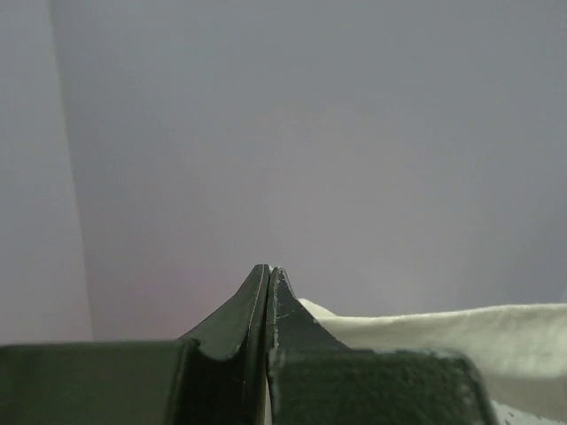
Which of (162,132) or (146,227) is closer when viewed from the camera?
(162,132)

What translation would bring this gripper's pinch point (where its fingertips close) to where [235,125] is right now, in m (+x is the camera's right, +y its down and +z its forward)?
(-0.090, -0.188, 0.477)

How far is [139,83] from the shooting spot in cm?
58.0

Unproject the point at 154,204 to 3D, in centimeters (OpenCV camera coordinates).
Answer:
(-26.3, -2.2, 67.1)

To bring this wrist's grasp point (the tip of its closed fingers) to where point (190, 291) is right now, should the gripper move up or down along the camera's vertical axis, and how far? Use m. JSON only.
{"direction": "down", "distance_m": 0.144}

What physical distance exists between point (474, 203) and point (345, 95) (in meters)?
0.380

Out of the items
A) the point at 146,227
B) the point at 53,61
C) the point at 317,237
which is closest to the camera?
the point at 53,61

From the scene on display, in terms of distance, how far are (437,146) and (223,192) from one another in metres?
0.432

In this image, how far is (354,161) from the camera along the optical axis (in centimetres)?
67.9

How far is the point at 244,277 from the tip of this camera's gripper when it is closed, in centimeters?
63.1

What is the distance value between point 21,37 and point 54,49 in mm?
66

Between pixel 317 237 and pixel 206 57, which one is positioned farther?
pixel 317 237

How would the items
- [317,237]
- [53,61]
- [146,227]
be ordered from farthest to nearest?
[317,237] > [146,227] > [53,61]

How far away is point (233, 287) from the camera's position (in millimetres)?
768

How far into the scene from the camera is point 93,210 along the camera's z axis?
0.663m

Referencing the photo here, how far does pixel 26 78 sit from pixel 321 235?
0.567 meters

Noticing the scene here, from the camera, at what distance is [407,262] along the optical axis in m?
0.797

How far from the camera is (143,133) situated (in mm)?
614

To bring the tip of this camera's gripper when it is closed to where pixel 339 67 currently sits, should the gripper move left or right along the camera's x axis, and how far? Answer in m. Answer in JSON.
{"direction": "right", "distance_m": 0.096}

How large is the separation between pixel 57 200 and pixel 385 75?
0.610 m

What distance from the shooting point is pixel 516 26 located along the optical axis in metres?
0.595

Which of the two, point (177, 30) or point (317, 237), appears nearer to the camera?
point (177, 30)

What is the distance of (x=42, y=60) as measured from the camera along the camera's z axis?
0.523 metres

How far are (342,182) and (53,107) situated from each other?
0.523 metres

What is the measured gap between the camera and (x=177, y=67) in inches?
22.66

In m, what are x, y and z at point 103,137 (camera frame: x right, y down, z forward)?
(-0.331, -0.138, 0.610)

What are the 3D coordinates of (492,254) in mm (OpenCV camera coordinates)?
(481, 93, 812)
